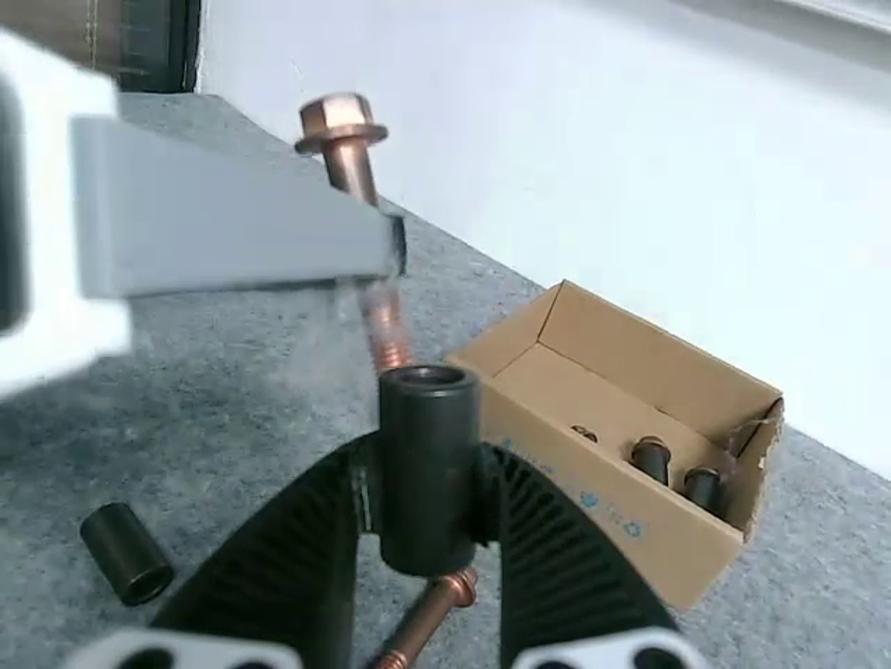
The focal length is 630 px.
Prompt: how long is the sleeve
Use m. Round it.
Response: It comes to about 0.04 m.

Prompt: Would a 0.03 m slot accommodate the sleeve widthwise? (yes/no)
Response: yes

Prompt: How far apart are the loose bolt at (425,622) and the sleeve at (425,466) in real space, point to point? Use m. Round it.
Response: I'd say 0.14 m.

